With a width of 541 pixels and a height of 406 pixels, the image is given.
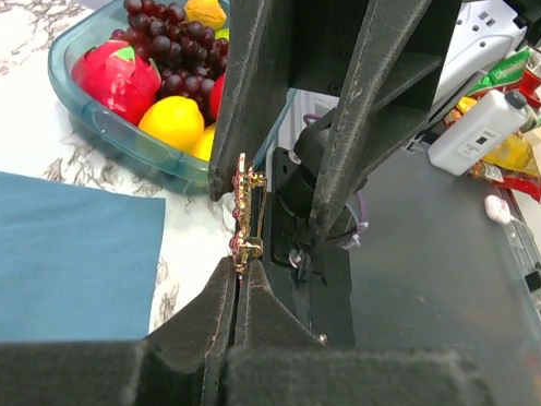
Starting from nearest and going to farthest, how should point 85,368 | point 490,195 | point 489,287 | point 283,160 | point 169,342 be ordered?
point 85,368
point 169,342
point 283,160
point 489,287
point 490,195

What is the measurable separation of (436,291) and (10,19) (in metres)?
0.684

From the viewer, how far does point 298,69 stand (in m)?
0.182

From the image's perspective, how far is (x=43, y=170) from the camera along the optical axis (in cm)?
43.3

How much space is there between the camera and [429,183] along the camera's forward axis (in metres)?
0.792

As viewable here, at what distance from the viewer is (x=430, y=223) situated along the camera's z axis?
2.350ft

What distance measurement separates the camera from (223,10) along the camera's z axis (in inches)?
25.43

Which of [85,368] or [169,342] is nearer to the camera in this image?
[85,368]

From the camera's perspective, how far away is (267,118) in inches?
6.14

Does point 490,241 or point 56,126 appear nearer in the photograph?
point 56,126

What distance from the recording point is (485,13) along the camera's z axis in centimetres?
43.8

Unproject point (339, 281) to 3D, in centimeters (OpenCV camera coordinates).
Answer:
(8.7, 9.8, 53.7)

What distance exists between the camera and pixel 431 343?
55.1 centimetres

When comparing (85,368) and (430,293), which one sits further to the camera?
(430,293)

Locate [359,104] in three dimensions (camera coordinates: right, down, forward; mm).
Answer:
(24, -27, 118)

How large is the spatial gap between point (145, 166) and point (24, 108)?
0.477ft

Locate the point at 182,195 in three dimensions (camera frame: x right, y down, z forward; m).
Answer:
(-0.103, -0.008, 0.502)

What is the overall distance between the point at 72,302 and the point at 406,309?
0.410 metres

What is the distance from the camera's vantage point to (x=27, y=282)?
1.187 feet

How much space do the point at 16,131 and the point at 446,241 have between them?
2.075ft

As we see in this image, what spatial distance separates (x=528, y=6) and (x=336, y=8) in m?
0.370

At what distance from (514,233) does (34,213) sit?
2.677ft

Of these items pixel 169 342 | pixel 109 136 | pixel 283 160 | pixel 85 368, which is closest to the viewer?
pixel 85 368
